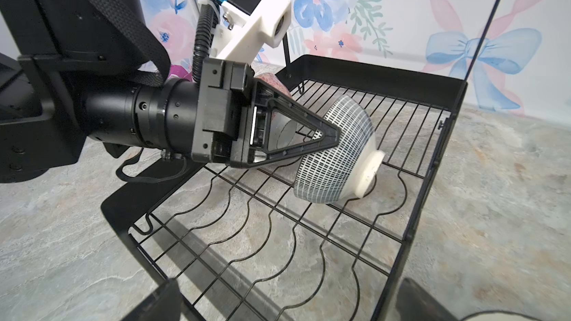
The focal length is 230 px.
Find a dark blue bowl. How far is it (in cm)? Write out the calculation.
Location: (335, 159)
Opposite edges: (320, 203), (367, 114)
Size in the image = sqrt((367 - 320)^2 + (203 - 114)^2) = 101 px
Real size: about 9.2 cm
Depth = focal length * real size / size in the image = 230 * 9.2 / 101 = 21.0 cm
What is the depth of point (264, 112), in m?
0.18
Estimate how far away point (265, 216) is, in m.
0.30
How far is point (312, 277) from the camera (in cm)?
24.2
